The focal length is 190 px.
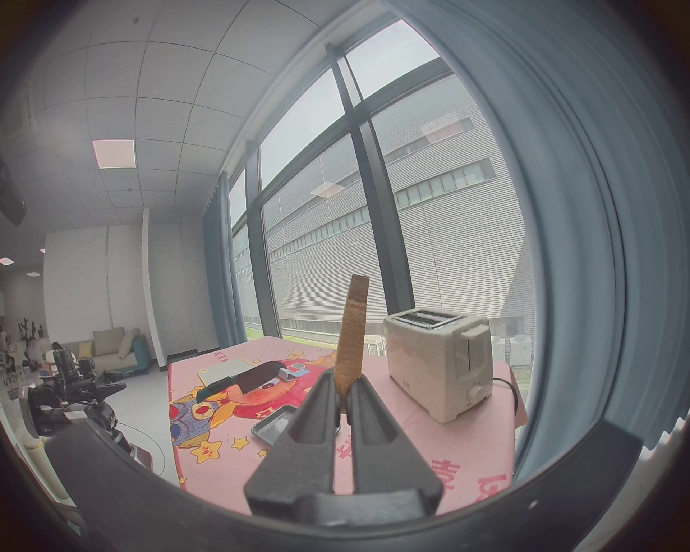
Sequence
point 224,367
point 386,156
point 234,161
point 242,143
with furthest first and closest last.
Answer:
1. point 234,161
2. point 242,143
3. point 386,156
4. point 224,367

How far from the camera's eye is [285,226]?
1431 millimetres

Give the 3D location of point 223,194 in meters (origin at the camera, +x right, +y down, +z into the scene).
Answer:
(-1.743, -1.159, 2.249)

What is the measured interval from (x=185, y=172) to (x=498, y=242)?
3389mm

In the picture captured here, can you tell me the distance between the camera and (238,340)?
85.13 inches

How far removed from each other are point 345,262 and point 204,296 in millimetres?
3703

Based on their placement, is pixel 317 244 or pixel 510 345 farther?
pixel 317 244

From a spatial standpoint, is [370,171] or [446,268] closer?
[446,268]

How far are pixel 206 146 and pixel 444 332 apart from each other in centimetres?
283.1

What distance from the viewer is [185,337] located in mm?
2898

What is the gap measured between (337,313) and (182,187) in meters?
3.181

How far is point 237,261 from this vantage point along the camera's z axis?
2524 mm

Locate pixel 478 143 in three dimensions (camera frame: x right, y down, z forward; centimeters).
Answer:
(48.7, -48.4, 50.1)

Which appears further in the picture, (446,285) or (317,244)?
(317,244)

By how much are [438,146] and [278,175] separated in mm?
1340

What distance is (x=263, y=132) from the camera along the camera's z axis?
1.718 meters

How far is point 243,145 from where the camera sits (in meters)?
1.874

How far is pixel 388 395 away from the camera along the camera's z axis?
1.178 ft

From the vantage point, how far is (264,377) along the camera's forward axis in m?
0.478

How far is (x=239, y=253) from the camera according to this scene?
2.428m

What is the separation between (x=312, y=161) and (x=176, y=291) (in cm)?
369.7

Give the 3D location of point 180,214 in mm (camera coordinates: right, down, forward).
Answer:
(-3307, -1243, 2876)

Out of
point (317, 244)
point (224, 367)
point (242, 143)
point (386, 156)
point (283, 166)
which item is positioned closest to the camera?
point (224, 367)
